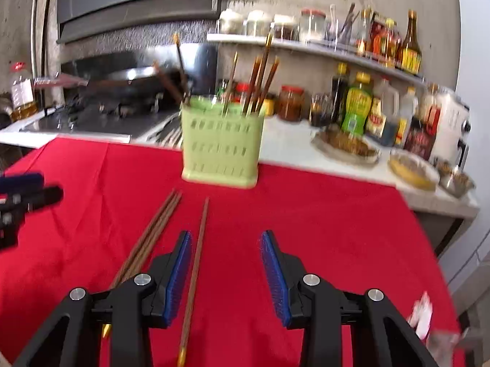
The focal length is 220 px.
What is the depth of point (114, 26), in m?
0.715
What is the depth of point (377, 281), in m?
0.229
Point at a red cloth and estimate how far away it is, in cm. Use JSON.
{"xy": [356, 234], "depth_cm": 30.6}
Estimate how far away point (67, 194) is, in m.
0.347
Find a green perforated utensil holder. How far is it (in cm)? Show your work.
Position in the image: (221, 148)
Edges: (182, 138), (260, 147)
Size in the image = sqrt((260 - 182)**2 + (147 - 138)**2) = 79 px
Real size ~ 13.3 cm
Distance = focal length * real size / size in the image = 220 * 13.3 / 79 = 37.0 cm
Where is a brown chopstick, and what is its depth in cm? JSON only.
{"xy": [181, 361], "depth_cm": 15.3}
